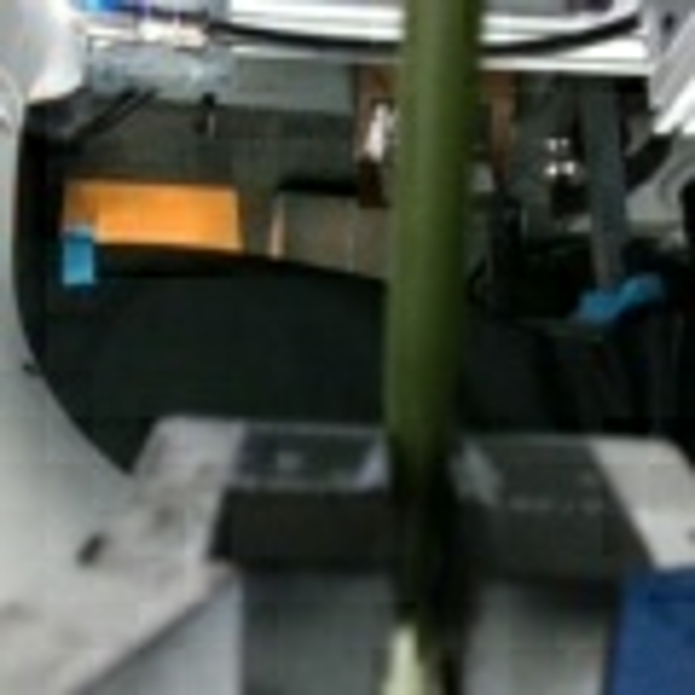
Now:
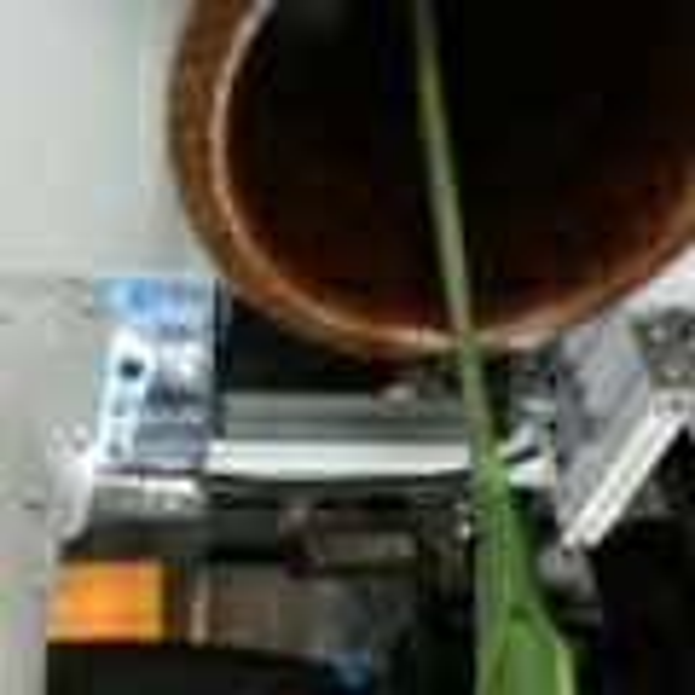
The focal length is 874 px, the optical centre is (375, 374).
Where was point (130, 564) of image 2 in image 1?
[206, 188]
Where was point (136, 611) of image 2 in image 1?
[216, 232]
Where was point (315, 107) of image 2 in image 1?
out of view
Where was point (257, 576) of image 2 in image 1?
[332, 207]
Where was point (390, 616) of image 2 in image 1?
[466, 255]
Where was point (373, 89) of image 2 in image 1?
out of view
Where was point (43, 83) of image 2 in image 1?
out of view
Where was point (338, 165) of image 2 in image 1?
out of view
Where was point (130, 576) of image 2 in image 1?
[207, 200]
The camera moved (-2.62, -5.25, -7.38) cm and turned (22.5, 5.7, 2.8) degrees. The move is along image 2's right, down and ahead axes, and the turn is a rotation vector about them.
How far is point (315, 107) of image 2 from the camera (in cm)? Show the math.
Same point in image 1: out of view, so can't triangulate
Estimated depth ≈ 18.4 cm
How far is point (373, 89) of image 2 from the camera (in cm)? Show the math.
Same point in image 1: out of view, so can't triangulate
Estimated depth ≈ 19.4 cm
